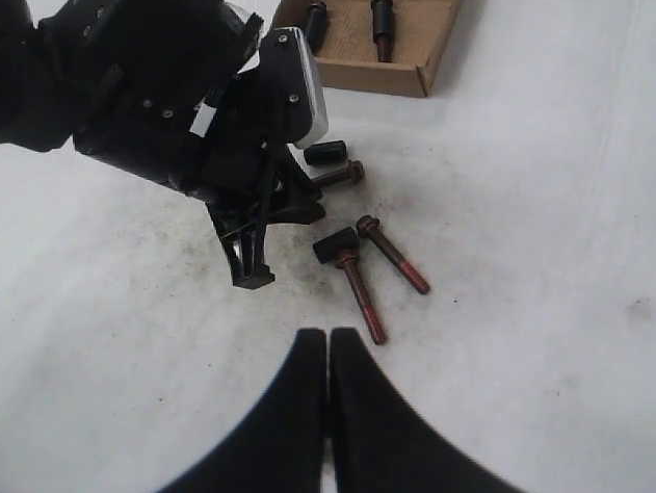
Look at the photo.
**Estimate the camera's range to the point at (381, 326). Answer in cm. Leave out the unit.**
37.2

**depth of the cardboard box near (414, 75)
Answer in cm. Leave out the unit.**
39.7

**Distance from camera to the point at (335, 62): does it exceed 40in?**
No

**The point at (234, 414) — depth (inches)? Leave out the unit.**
15.2

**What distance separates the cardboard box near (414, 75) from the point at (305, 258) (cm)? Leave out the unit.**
16.9

